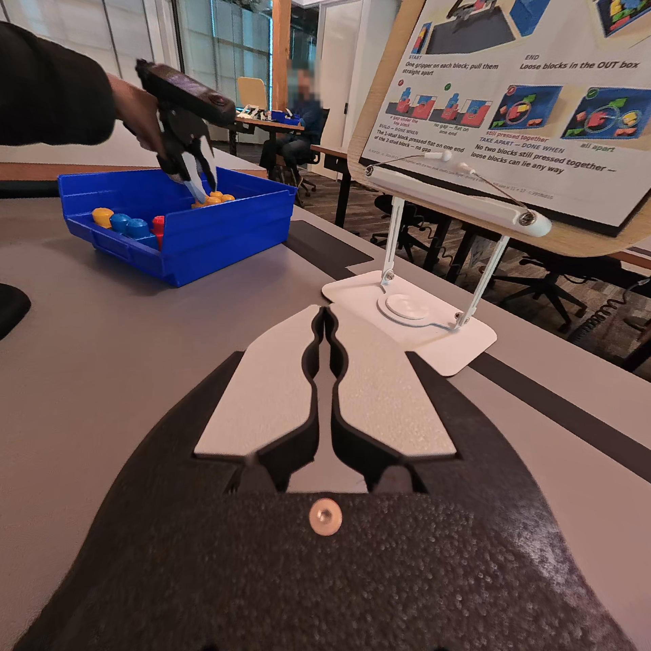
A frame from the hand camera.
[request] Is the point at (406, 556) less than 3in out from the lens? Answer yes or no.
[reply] yes
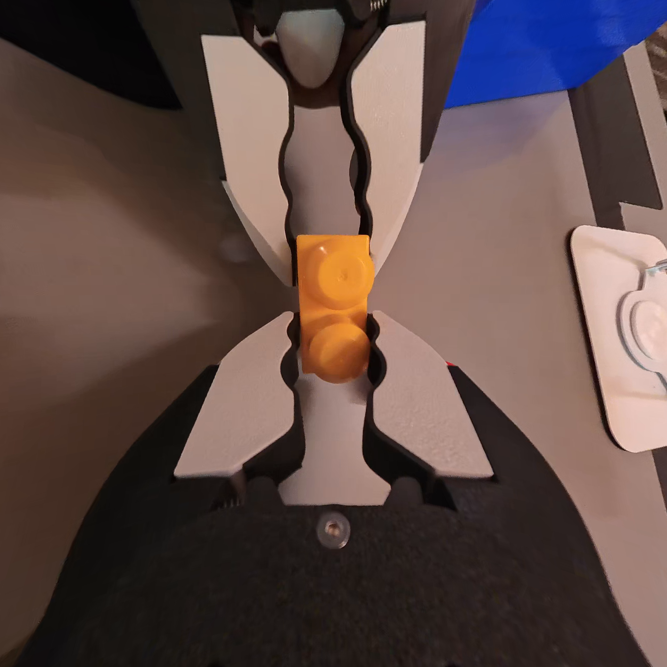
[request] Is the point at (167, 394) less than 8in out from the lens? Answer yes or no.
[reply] yes
